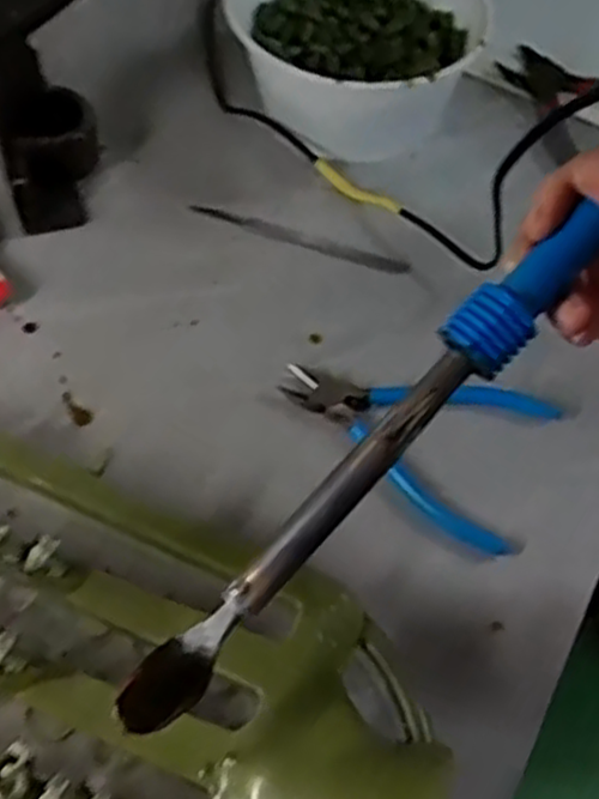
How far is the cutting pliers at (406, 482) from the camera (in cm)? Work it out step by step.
Opposite edges: (287, 365), (516, 551)
True span parallel to the image plane: about 16.1 cm
Apparent span = sqrt((516 - 287)^2 + (551 - 365)^2) = 295 px
Focal length: about 870 px
Distance from the camera = focal length * true span / apparent span = 870 * 16.1 / 295 = 47.5 cm
